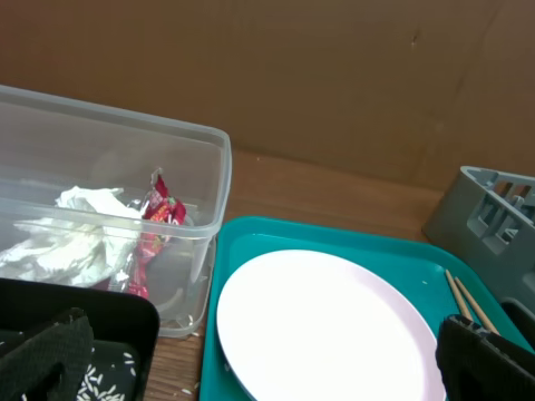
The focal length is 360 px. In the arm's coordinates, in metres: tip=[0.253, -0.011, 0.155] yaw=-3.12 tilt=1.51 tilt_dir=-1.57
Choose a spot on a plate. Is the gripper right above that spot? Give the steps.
Plate: pixel (328, 339)
Spot straight below the gripper: below the picture
Gap right in the picture ≈ 0.093 m
Gap up in the picture ≈ 0.139 m
Picture right, in the arm's axes = (cos(yaw), sin(yaw)) = (cos(-3.12), sin(-3.12)) = (-1.000, -0.022)
Picture up, in the arm's axes = (-sin(yaw), cos(yaw)) = (0.022, -1.000)
Move = gap right * picture right + gap up * picture up = 0.093 * (-1.000, -0.022) + 0.139 * (0.022, -1.000) = (-0.090, -0.141) m
New position = tip + move = (0.253, -0.011) + (-0.090, -0.141) = (0.163, -0.152) m
Distance to move = sqrt((-0.090)^2 + (-0.141)^2) = 0.167 m
Lined up (within 0.02 m)? 0.167 >= 0.02, so no
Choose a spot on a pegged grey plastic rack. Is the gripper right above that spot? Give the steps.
Pegged grey plastic rack: pixel (514, 222)
Spot straight below the gripper: below the picture
Gap right in the picture ≈ 0.301 m
Gap up in the picture ≈ 0.266 m
Picture right, in the arm's axes = (cos(yaw), sin(yaw)) = (cos(-3.12), sin(-3.12)) = (-1.000, -0.022)
Picture up, in the arm's axes = (-sin(yaw), cos(yaw)) = (0.022, -1.000)
Move = gap right * picture right + gap up * picture up = 0.301 * (-1.000, -0.022) + 0.266 * (0.022, -1.000) = (-0.295, -0.273) m
New position = tip + move = (0.253, -0.011) + (-0.295, -0.273) = (-0.042, -0.284) m
Distance to move = sqrt((-0.295)^2 + (-0.273)^2) = 0.402 m
Lined up (within 0.02 m)? 0.402 >= 0.02, so no
